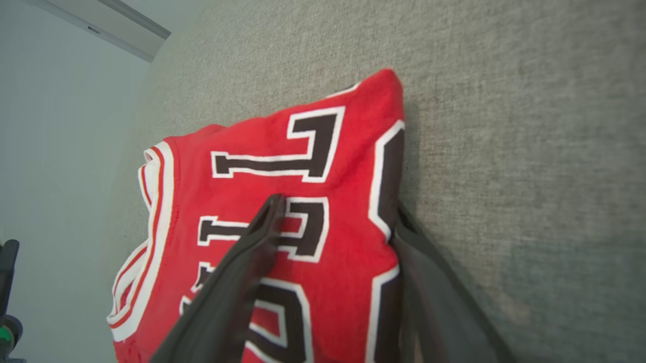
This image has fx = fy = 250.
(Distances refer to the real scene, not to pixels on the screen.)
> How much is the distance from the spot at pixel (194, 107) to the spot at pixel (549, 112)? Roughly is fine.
255mm.
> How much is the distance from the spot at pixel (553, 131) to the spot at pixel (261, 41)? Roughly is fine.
180mm.
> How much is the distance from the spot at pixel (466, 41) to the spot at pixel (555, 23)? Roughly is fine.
26mm.
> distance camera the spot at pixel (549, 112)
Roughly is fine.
70mm.
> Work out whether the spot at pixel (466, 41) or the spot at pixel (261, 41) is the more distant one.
The spot at pixel (261, 41).
